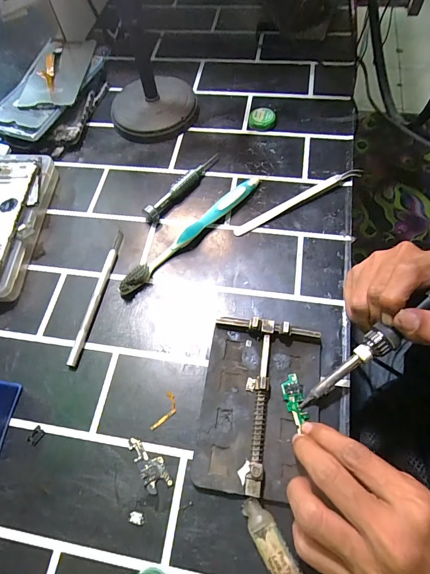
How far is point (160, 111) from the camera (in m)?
0.421
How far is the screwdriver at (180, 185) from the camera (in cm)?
37.7
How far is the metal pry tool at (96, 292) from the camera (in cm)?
32.9
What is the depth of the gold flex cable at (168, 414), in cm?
27.7
